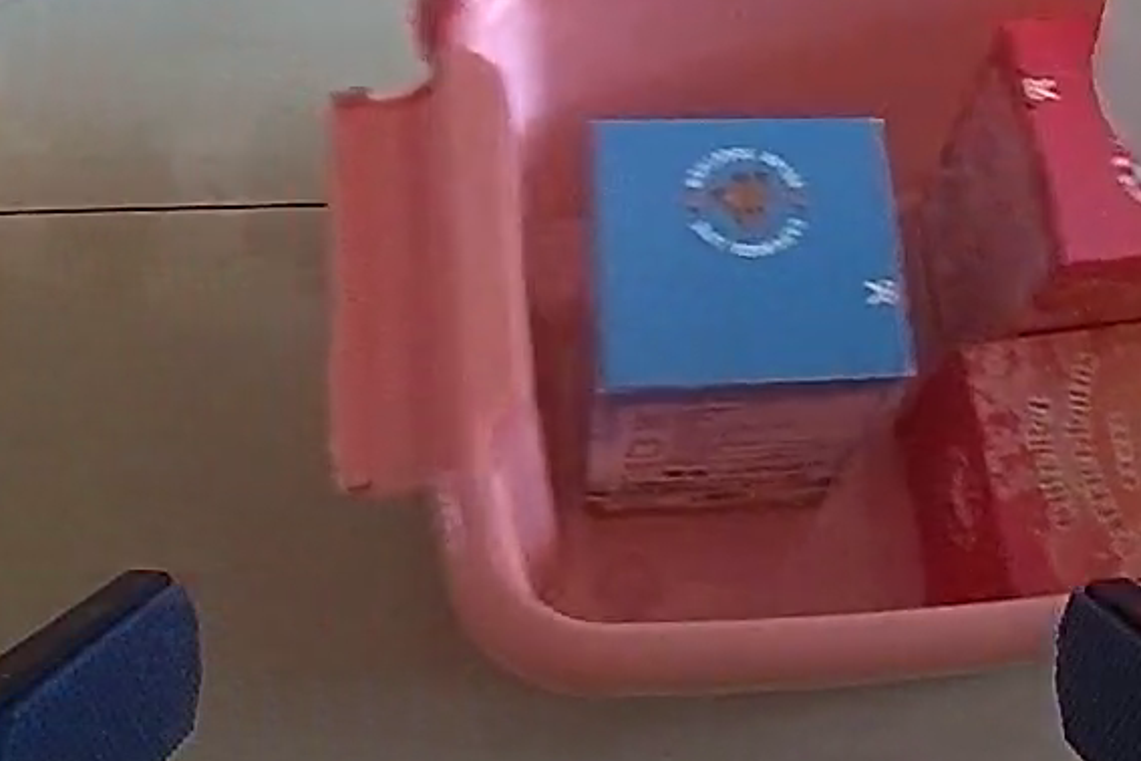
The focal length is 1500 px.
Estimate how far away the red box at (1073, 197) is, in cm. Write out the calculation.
True size ≈ 8.0 cm
Edge pixels: (1042, 17), (1096, 324)
Size in the image = √((1096 − 1042)² + (324 − 17)²) = 312 px
Depth = focal length × true size ÷ size in the image = 1500 × 8.0 ÷ 312 = 38.5 cm
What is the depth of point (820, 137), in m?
0.359
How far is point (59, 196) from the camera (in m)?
0.462
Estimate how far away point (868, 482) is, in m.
0.425
